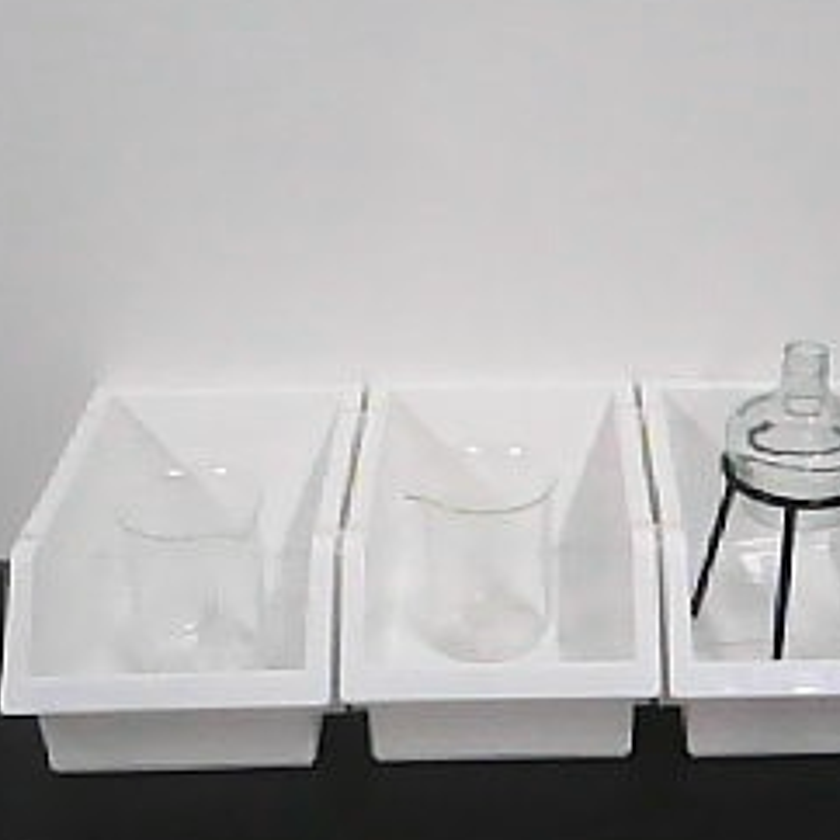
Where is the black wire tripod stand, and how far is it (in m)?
(786, 536), 1.019 m
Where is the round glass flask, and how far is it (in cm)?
(807, 439), 89.2 cm
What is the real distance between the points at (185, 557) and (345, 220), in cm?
22.0
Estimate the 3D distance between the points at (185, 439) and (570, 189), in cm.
26.6
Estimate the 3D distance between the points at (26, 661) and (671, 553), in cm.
31.3
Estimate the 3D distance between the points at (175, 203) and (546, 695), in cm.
34.7
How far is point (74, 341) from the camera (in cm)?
97.9
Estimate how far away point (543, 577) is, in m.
0.994
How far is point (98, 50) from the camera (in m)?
0.915
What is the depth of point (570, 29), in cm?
92.2
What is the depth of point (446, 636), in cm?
94.7
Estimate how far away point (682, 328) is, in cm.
99.4
